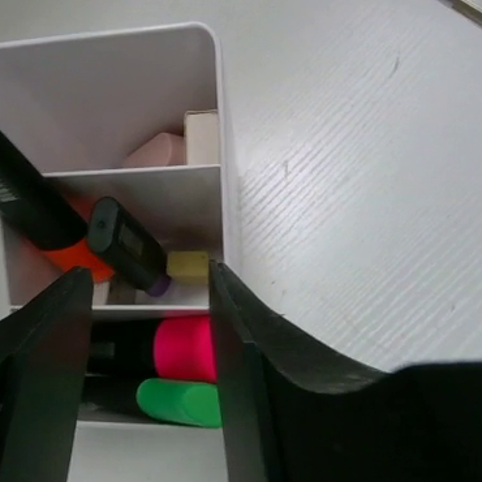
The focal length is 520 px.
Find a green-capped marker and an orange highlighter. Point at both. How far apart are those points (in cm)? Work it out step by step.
Green-capped marker: pixel (167, 400), depth ~ 20.5 cm
Orange highlighter: pixel (30, 205), depth ~ 19.9 cm
Gap across the image ~ 9.4 cm
Depth gap = 20.5 - 19.9 = 0.6 cm
Straight-line distance = sqrt(gap across the image**2 + depth gap**2) = sqrt(9.4**2 + 0.6**2) = 9.4 cm
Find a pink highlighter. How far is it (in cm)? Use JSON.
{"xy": [170, 348], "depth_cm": 22.3}
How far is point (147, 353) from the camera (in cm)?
23.2
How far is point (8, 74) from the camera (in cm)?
21.2
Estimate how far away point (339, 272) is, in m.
0.282
